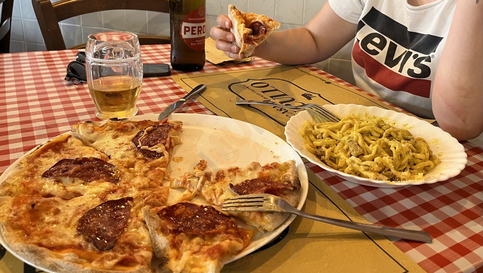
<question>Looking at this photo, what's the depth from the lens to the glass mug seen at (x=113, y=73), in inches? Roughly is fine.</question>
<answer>26 in</answer>
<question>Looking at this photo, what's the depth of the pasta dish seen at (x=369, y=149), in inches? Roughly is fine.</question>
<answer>22 in</answer>
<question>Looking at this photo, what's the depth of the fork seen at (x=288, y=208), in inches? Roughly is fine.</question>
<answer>18 in</answer>
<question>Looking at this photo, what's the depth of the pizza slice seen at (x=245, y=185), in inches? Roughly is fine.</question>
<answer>20 in</answer>
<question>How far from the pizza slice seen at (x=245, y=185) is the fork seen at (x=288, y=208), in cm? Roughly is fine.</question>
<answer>6 cm</answer>
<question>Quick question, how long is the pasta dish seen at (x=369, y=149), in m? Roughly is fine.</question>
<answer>0.16 m</answer>
